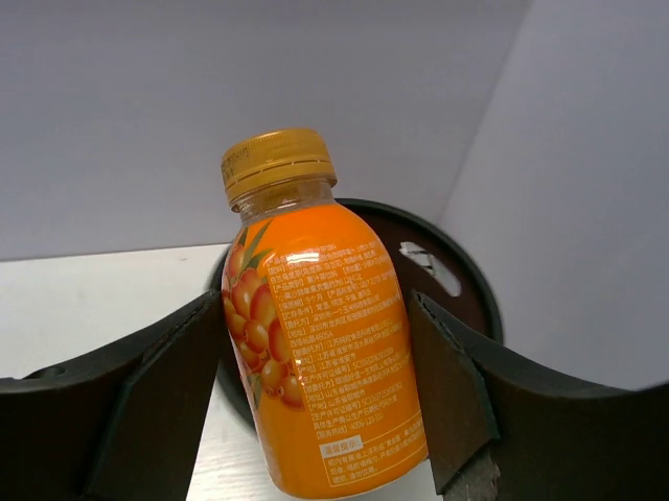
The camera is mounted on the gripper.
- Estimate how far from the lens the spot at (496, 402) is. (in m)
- roughly 0.071 m
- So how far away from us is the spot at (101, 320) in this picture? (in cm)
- roughly 50.7 cm
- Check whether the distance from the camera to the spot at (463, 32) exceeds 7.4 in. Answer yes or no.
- yes
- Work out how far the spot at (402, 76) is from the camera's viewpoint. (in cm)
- roughly 43.6 cm
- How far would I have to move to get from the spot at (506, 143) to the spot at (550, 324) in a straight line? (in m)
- roughly 0.202 m
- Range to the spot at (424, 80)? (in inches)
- roughly 17.4 in
